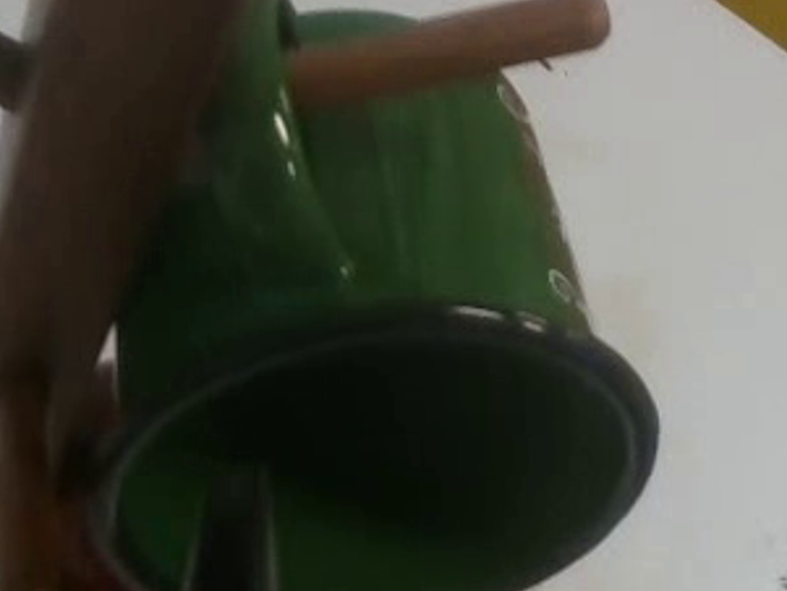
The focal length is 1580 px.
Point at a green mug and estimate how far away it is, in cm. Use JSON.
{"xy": [356, 317], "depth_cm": 22.2}
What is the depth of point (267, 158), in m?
0.221
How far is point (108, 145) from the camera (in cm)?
21.7
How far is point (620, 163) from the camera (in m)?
0.630
